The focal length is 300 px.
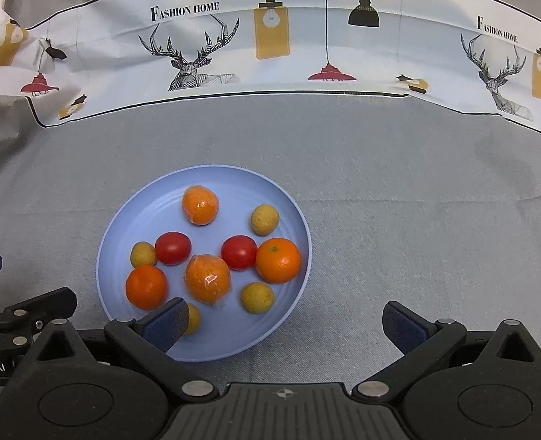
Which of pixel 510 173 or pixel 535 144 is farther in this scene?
pixel 535 144

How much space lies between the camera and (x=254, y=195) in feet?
1.00

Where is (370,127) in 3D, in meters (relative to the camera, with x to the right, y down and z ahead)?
(0.137, -0.129, 0.381)

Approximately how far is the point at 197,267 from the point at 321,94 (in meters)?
0.33

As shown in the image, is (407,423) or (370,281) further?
(370,281)

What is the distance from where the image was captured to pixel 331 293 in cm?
25.1

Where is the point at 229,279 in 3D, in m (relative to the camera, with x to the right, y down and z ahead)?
(-0.033, 0.048, 0.237)

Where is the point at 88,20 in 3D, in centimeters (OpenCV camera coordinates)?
(-36.4, -39.5, 40.6)

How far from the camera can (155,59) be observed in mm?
492

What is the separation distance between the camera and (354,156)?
35.0 cm

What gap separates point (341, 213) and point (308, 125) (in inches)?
5.87

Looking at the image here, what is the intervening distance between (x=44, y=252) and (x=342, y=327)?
1.120ft

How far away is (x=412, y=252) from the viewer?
0.882 ft

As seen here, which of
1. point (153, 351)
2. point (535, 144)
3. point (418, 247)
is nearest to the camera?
point (153, 351)

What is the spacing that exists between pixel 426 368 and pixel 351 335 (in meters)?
0.18

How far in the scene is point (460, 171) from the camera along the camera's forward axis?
33.3 cm

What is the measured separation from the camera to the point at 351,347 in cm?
22.1

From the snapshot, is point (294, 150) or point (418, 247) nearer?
point (418, 247)

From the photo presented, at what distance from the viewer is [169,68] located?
0.50m

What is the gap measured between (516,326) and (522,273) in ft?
0.88

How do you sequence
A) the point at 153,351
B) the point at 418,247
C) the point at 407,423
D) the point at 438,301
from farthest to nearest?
the point at 418,247, the point at 438,301, the point at 153,351, the point at 407,423

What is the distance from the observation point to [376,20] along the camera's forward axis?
17.18 inches
